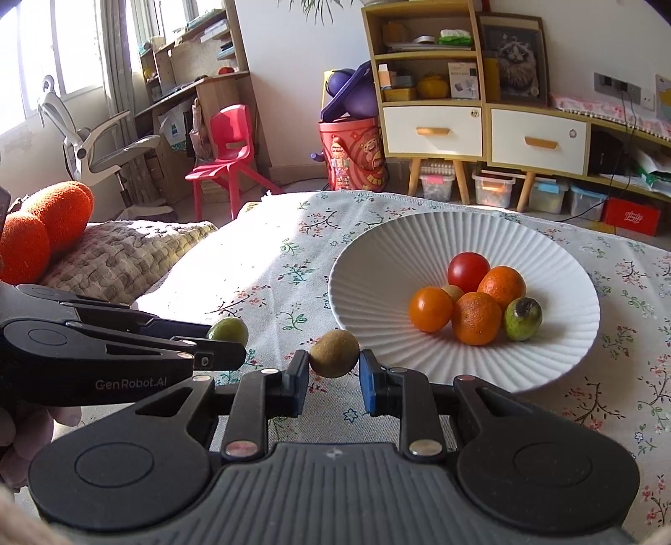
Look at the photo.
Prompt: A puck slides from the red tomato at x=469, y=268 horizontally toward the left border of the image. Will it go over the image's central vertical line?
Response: yes

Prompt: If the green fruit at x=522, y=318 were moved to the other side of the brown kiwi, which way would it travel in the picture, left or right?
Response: left

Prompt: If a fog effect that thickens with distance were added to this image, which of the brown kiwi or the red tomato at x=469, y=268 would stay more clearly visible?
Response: the brown kiwi

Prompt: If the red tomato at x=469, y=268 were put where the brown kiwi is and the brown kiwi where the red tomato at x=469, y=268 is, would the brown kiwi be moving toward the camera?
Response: no

